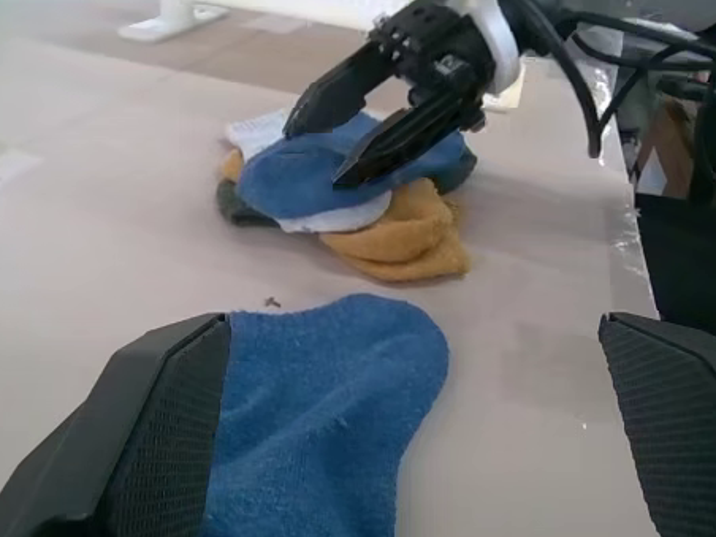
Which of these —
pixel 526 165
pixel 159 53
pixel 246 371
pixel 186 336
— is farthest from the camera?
pixel 159 53

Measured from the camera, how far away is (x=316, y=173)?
31.9 centimetres

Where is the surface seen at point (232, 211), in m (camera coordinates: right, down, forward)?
(-0.065, -0.029, 0.328)

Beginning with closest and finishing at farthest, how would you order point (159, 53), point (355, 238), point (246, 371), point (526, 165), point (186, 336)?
point (186, 336), point (246, 371), point (355, 238), point (526, 165), point (159, 53)

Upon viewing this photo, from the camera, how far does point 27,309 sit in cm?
25.3

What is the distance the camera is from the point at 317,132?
0.35 m

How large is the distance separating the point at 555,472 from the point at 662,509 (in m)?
0.14

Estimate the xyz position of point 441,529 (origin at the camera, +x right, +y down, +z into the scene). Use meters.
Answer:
(0.026, 0.080, 0.188)

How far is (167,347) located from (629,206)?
373 mm

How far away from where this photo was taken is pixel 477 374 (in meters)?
0.25

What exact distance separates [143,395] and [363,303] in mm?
195

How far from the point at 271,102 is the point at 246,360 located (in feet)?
1.03

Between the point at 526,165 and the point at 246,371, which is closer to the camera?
the point at 246,371

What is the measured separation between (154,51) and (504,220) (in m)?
0.39

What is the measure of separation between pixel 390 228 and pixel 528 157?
0.608ft

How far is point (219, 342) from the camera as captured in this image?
9.8cm

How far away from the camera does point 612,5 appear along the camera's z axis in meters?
0.31

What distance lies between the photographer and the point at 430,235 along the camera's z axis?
1.011ft

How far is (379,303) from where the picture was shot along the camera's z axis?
0.870 feet

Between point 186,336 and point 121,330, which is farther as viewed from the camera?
point 121,330

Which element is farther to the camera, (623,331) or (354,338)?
(354,338)

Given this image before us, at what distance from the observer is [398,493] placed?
198mm

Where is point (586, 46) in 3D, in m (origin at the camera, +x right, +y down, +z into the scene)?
(0.131, -0.127, 0.359)
